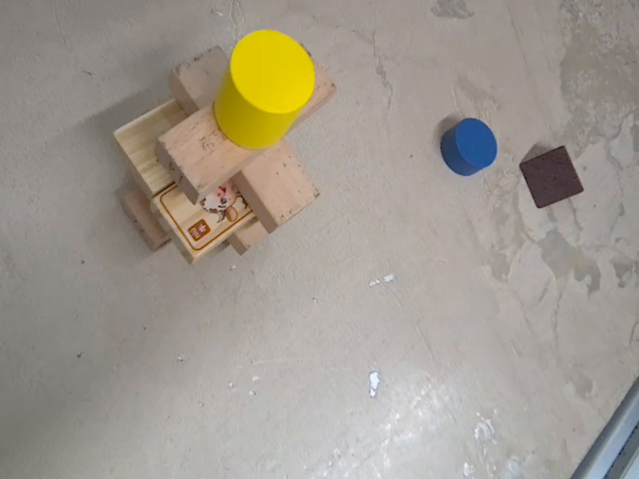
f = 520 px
### To sit in the horizontal centre of the image, should the blue disc move right or left?
left

### As the image shows it, is the blue disc left or right of the yellow cylinder?
right

### which direction in depth does the blue disc travel to get to the yellow cylinder: farther from the camera or closer to it?
closer

### Robot gripper fingers open to 6.5 centimeters: is the yellow cylinder too wide to fit between them? Yes or no?
no

